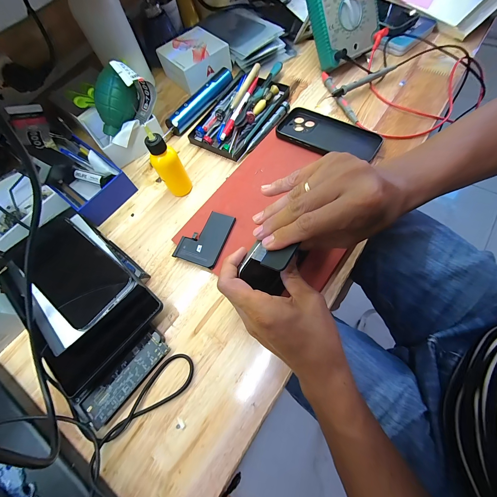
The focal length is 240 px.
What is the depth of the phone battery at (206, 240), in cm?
30.9
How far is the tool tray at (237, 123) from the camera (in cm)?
39.4
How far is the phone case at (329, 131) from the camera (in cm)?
35.7
